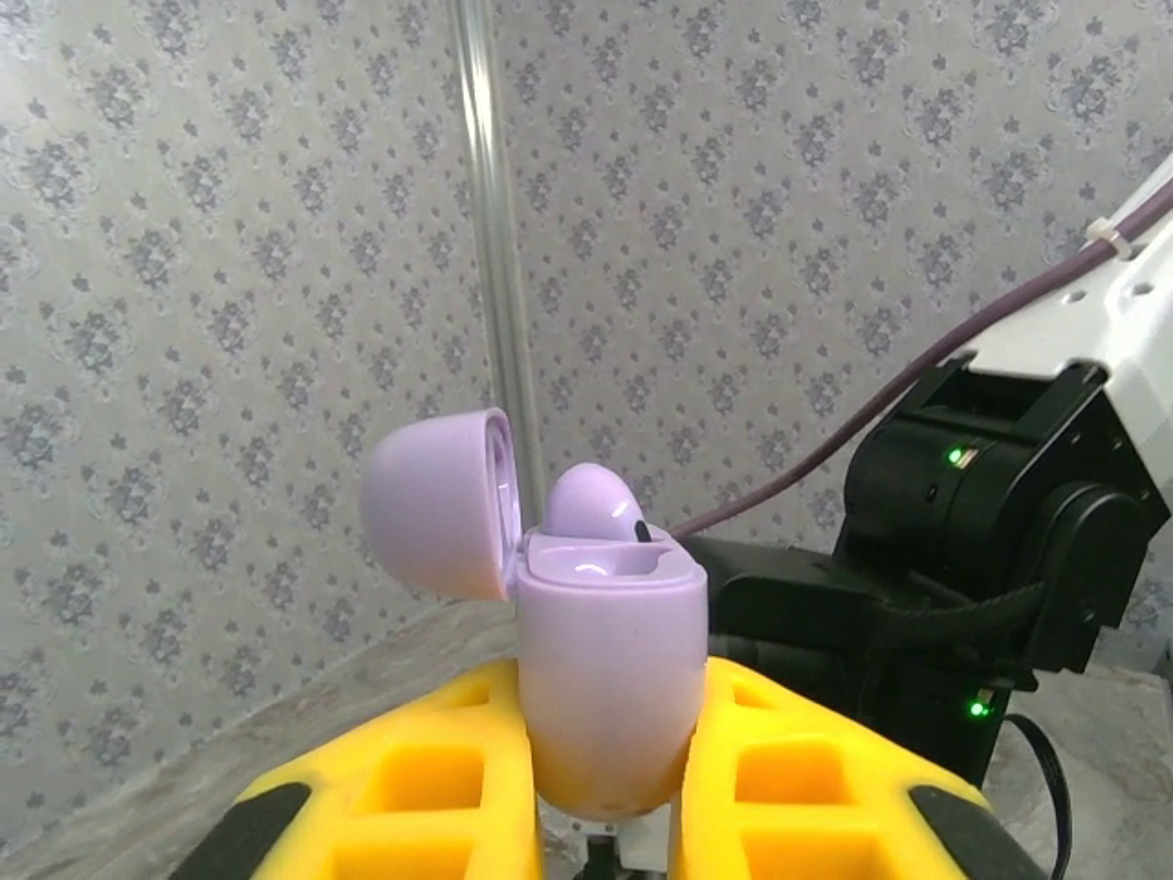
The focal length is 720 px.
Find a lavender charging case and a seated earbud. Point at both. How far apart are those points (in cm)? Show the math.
Lavender charging case: at (611, 679), depth ≈ 6.8 cm
Seated earbud: at (591, 499), depth ≈ 9.4 cm
Gap in the image plane ≈ 1.5 cm
Depth gap = 9.4 − 6.8 = 2.6 cm
Straight-line distance = √(gap in the image plane² + depth gap²) = √(1.5² + 2.6²) = 3.0 cm
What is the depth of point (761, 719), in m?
0.072
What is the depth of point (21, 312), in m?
0.539
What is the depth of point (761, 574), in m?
0.200
